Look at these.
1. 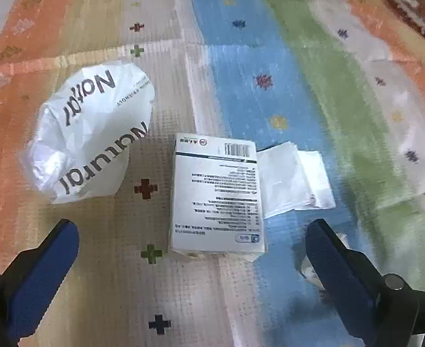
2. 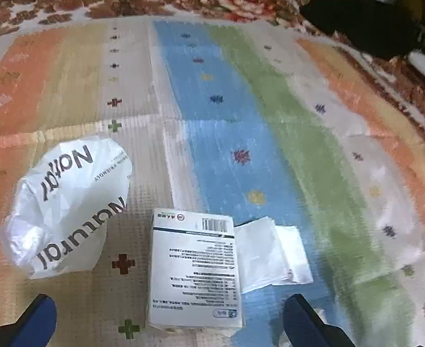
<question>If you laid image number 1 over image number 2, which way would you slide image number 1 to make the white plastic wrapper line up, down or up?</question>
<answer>Down</answer>
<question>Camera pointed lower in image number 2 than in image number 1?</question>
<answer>No</answer>
